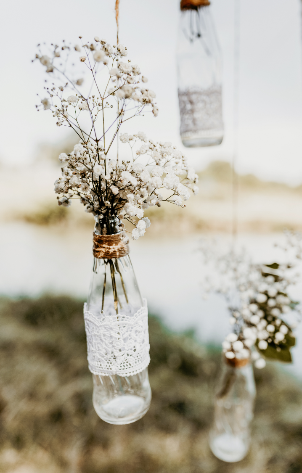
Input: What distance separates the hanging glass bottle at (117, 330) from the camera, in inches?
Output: ~15.6 in
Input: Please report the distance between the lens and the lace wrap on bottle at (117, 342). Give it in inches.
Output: ~15.8 in
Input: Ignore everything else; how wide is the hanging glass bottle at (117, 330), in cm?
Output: ~6.0 cm
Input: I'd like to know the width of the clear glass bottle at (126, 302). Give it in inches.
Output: ~2.0 in
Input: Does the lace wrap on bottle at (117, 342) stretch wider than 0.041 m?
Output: yes
